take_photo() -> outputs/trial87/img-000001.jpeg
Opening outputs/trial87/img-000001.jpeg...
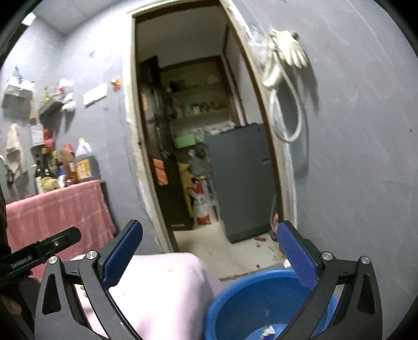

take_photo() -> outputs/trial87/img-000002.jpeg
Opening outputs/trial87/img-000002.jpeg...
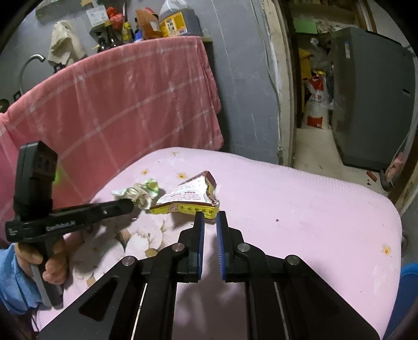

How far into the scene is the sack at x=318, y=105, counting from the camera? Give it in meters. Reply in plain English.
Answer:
In camera coordinates, the sack at x=318, y=105 has a depth of 1.029 meters.
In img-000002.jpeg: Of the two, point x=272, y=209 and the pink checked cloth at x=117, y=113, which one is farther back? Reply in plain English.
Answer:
Between point x=272, y=209 and the pink checked cloth at x=117, y=113, the object deeper in the scene is the pink checked cloth at x=117, y=113.
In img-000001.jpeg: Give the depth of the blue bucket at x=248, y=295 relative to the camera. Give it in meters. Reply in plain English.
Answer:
The image puts the blue bucket at x=248, y=295 at a depth of 0.323 meters.
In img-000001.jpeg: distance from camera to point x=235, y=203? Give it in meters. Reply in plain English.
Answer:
Point x=235, y=203 sits 1.153 meters from the camera.
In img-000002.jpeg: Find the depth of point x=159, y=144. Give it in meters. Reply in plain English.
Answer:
The image puts point x=159, y=144 at a depth of 0.384 meters.
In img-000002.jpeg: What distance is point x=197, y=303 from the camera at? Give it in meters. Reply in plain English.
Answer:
The z-distance from the camera to point x=197, y=303 is 0.100 meters.
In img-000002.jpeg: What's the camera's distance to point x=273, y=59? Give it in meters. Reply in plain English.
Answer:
Point x=273, y=59 appears at a camera distance of 0.382 meters.
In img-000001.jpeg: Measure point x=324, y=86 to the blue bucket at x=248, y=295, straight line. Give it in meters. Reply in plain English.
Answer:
A straight line from point x=324, y=86 to the blue bucket at x=248, y=295 would be 0.748 meters long.
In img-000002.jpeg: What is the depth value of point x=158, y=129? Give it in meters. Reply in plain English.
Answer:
Seen from the camera, point x=158, y=129 lies at a depth of 0.370 meters.
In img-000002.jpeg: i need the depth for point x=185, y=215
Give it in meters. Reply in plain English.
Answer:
The range from the camera to point x=185, y=215 is 0.180 meters.
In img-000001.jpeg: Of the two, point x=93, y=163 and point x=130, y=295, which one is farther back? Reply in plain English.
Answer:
Of point x=93, y=163 and point x=130, y=295, the more remote from the camera is point x=93, y=163.
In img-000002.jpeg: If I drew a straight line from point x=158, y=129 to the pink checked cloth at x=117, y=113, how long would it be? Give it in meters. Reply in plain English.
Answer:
Point x=158, y=129 and the pink checked cloth at x=117, y=113 sit about 0.118 meters from each other.
